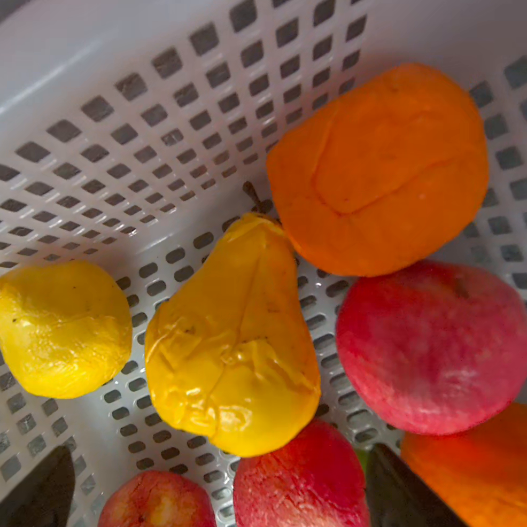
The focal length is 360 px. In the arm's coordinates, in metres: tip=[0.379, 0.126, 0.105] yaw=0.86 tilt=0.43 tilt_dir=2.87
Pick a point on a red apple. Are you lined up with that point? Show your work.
Red apple: pixel (432, 332)
Going straight down, the gripper lands at: (223, 425)
Offset right in the picture ≈ 0.063 m
Offset up in the picture ≈ 0.030 m
Picture right, in the arm's axes = (cos(yaw), sin(yaw)) = (cos(0.86), sin(0.86)) = (0.652, 0.758)
Picture up, in the arm's axes = (-sin(yaw), cos(yaw)) = (-0.758, 0.652)
Move = offset right × picture right + offset up × picture up = 0.063 × (0.652, 0.758) + 0.030 × (-0.758, 0.652) = (0.018, 0.067) m
Goal = tip + move = (0.379, 0.126) + (0.018, 0.067) = (0.397, 0.193) m
Length of the move = √(0.018² + 0.067²) = 0.069 m
Lined up (within 0.02 m)? 0.069 ≥ 0.02, so no
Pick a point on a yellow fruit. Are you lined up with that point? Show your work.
Yellow fruit: pixel (233, 376)
Going straight down, the gripper lands at: (223, 425)
Offset right in the picture ≈ 0.003 m
Offset up in the picture ≈ 0.015 m
Picture right, in the arm's axes = (cos(yaw), sin(yaw)) = (cos(0.86), sin(0.86)) = (0.652, 0.758)
Picture up, in the arm's axes = (-sin(yaw), cos(yaw)) = (-0.758, 0.652)
Move = offset right × picture right + offset up × picture up = 0.003 × (0.652, 0.758) + 0.015 × (-0.758, 0.652) = (-0.009, 0.012) m
Goal = tip + move = (0.379, 0.126) + (-0.009, 0.012) = (0.370, 0.138) m
Length of the move = √((-0.009)² + 0.012²) = 0.015 m
Lined up (within 0.02 m)? 0.015 < 0.02, so yes
